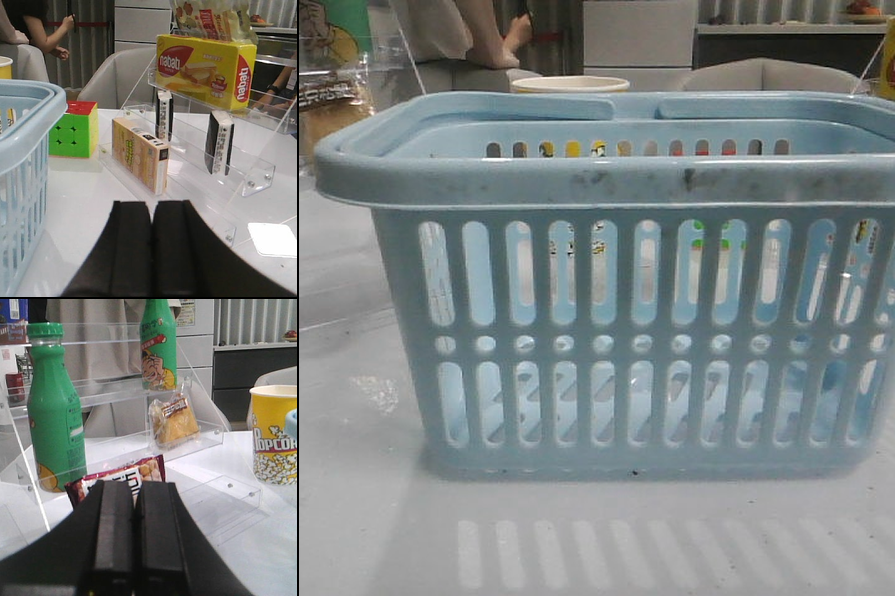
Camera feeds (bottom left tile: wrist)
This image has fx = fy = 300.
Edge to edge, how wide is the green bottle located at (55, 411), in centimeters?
6.1 cm

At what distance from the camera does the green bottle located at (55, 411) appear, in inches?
14.1 in

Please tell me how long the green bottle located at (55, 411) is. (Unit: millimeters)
201 mm

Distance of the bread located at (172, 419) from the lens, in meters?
0.495 m

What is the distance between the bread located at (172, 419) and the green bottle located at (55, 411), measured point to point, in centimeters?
20.5 cm

